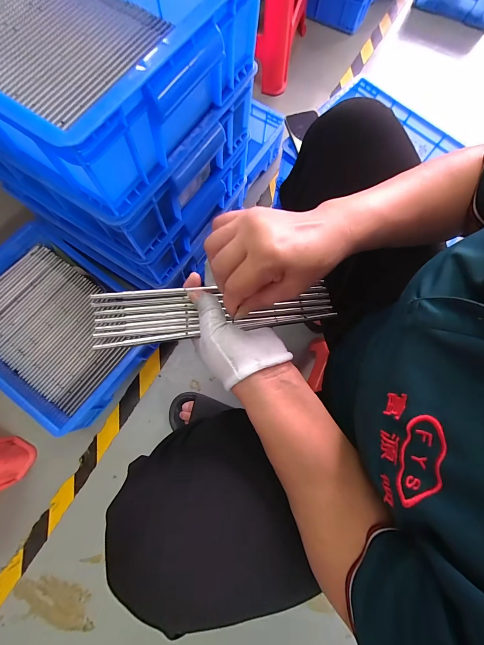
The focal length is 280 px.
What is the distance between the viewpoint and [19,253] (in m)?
0.64

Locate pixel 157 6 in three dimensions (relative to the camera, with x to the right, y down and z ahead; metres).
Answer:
(-0.111, -0.419, 0.369)

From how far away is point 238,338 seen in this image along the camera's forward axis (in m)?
0.26

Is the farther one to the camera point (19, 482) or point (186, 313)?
point (19, 482)

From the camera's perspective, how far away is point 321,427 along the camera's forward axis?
25.3 cm

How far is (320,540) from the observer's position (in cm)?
23.3

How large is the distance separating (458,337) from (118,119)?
0.31 meters

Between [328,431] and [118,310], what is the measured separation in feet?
0.76

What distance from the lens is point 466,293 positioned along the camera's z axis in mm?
184

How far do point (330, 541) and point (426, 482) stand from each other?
12.9 cm

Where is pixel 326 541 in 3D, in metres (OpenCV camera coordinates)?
(0.070, 0.181, 0.230)

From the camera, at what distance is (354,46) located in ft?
3.16

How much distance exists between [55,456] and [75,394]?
14.8cm

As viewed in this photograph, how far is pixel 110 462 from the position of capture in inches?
24.53

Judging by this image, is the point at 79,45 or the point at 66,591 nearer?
the point at 79,45

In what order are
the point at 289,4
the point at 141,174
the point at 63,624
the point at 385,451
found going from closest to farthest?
the point at 385,451 → the point at 141,174 → the point at 63,624 → the point at 289,4

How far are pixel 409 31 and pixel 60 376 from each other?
1.64m

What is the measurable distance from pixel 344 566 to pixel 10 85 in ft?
2.23

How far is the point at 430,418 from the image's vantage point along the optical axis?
159mm

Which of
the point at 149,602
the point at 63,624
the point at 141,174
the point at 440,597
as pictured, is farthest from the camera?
the point at 63,624

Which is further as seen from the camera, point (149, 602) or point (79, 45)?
point (79, 45)

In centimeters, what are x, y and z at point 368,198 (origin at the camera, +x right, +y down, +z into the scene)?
(12.3, -12.0, 27.0)

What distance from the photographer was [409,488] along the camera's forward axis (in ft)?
0.50
